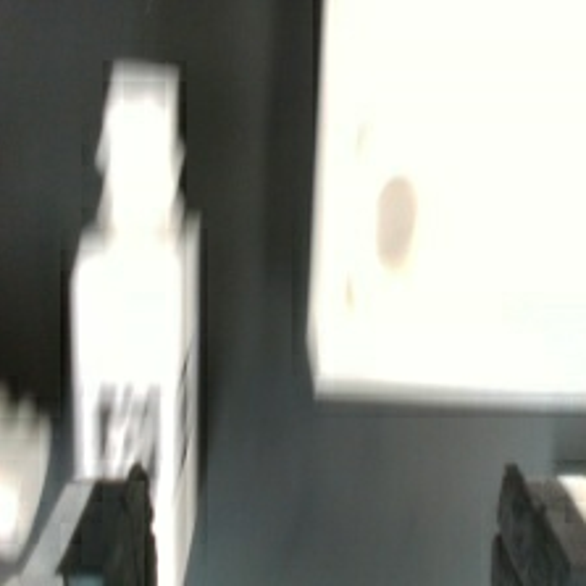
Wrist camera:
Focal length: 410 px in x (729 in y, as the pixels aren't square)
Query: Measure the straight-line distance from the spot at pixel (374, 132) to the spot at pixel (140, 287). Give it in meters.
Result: 0.089
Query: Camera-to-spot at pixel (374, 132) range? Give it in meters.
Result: 0.155
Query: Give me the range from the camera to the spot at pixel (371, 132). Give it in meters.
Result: 0.155
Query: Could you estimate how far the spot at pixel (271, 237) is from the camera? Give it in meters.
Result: 0.155
